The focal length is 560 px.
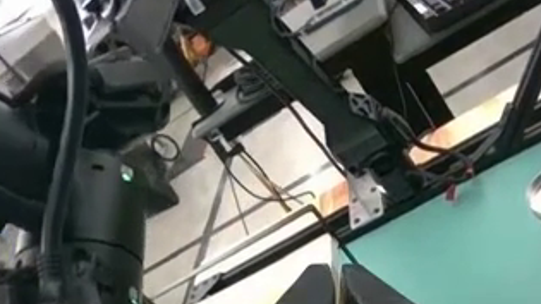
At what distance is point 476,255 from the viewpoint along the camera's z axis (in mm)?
576

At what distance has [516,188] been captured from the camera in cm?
62.5

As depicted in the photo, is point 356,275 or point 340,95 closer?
point 356,275

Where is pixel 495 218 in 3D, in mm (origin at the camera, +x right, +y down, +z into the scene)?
(249, 74, 603)

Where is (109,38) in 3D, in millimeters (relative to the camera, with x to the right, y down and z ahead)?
(-96, -67, 341)

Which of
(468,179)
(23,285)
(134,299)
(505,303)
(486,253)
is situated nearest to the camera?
(23,285)

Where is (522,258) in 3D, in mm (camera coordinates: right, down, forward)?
(248, 105, 533)

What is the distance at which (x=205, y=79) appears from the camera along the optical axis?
1.270 meters

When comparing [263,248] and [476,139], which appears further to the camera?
[263,248]

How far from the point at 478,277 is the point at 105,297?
43.5 centimetres

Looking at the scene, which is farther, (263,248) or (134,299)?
(263,248)

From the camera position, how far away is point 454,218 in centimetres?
64.8

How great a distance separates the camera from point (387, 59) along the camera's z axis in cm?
104.3

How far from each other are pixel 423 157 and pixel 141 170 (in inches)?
22.33

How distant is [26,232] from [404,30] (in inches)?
38.77

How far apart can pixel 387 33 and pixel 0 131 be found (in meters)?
0.913

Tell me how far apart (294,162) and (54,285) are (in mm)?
3061

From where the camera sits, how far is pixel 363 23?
1.040m

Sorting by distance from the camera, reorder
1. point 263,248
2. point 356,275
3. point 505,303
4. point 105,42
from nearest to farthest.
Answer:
point 356,275, point 105,42, point 505,303, point 263,248

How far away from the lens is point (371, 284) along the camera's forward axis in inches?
3.65

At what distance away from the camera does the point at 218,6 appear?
514mm

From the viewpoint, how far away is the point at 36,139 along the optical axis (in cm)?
23.6

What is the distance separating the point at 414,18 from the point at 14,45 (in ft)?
15.573
